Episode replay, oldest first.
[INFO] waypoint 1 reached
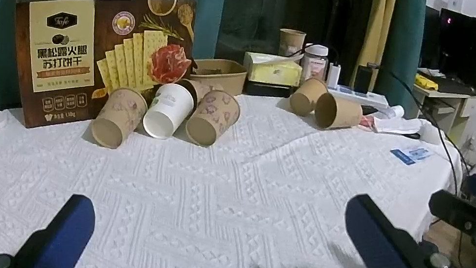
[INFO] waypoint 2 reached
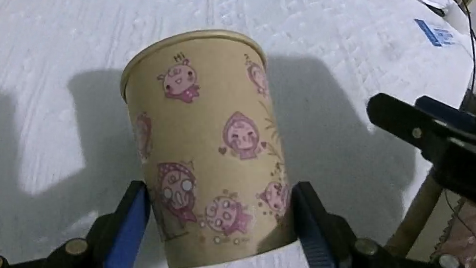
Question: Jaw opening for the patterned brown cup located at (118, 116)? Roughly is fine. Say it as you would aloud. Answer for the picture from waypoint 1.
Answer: fifty-nine millimetres

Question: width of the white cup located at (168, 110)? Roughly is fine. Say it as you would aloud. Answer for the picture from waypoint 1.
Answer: fifty-nine millimetres

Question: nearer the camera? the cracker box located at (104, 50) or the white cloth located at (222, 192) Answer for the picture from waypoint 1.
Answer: the white cloth

